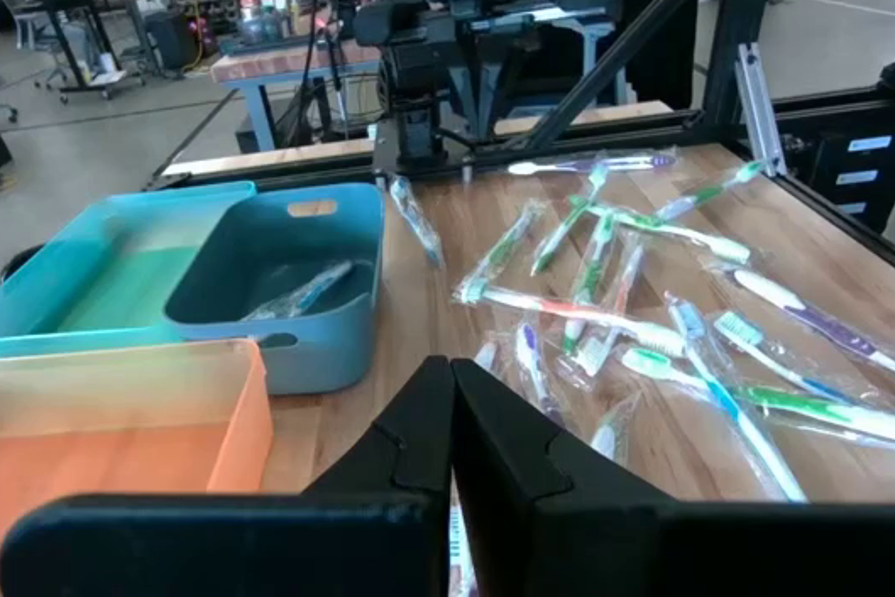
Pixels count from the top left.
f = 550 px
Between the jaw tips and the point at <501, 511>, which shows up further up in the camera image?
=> the jaw tips
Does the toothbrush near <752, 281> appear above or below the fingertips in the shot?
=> above
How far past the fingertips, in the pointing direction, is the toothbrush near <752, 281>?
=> around 0.308 m
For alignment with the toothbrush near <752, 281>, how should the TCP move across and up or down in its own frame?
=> right: 0.264 m / down: 0.078 m
